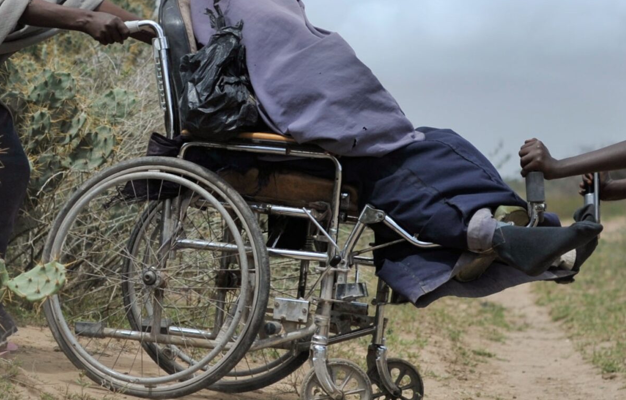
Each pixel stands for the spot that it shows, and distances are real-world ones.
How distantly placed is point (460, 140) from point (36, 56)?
436cm

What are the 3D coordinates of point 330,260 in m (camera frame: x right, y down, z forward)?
(0.07, 0.23, 4.32)

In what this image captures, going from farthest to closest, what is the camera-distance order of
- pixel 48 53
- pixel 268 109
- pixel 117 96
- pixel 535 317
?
pixel 535 317, pixel 48 53, pixel 117 96, pixel 268 109

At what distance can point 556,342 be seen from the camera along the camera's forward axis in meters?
9.44

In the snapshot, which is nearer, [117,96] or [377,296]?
[377,296]

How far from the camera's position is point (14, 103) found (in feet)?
19.2

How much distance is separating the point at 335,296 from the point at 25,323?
2554 millimetres

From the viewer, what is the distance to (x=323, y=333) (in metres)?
4.30

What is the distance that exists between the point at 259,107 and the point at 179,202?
52 cm

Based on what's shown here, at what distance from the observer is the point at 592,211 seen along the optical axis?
4.08 m

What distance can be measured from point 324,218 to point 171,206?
1.96 ft

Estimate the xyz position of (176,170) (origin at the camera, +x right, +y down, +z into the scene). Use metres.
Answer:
(-0.51, -0.12, 4.35)

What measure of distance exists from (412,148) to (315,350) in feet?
2.77

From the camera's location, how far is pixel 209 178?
4.23 m

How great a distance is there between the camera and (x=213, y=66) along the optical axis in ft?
13.7

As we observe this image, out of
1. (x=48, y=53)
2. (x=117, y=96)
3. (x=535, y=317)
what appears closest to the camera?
(x=117, y=96)

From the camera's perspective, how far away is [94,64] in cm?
853

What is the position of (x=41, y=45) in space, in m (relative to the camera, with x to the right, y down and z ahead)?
(-1.92, -1.10, 8.19)

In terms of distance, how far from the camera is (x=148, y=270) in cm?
447

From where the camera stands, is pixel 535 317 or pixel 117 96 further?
pixel 535 317

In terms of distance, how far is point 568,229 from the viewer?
388cm

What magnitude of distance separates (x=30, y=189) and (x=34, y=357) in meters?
1.47

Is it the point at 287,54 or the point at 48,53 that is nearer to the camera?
the point at 287,54
